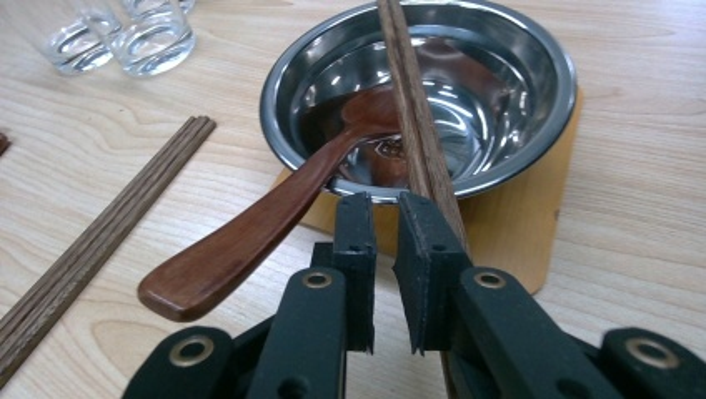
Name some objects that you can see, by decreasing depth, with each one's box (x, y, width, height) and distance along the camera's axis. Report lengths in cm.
clear drinking glass: [0, 0, 112, 75], 29.5 cm
clear drinking glass: [77, 0, 118, 76], 26.6 cm
silver metal bowl: [260, 0, 316, 203], 18.0 cm
brown wooden chopstick: [0, 116, 216, 273], 17.3 cm
wooden board: [301, 91, 282, 202], 16.4 cm
brown wooden spoon: [138, 86, 262, 235], 8.1 cm

